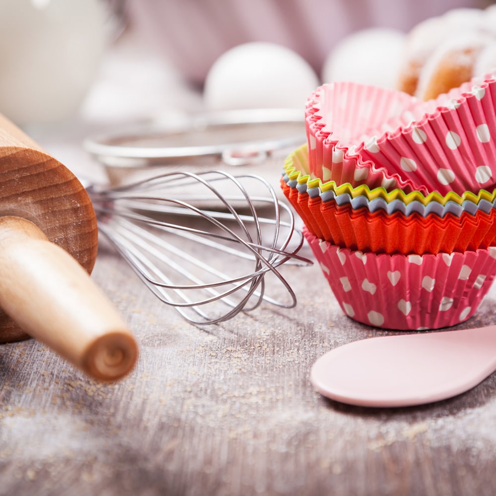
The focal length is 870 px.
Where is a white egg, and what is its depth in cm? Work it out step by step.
Position in the image: (259, 78)
Edge pixels: (205, 82), (316, 75)
Apparent span = √((316 − 205)² + (82 − 75)²) = 111 px
Physical span ≈ 5.9 cm
Distance from the camera = focal length × physical span / apparent span = 870 × 5.9 / 111 = 46.2 cm
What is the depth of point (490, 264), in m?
0.28
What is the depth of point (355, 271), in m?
0.28
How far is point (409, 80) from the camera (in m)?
0.39
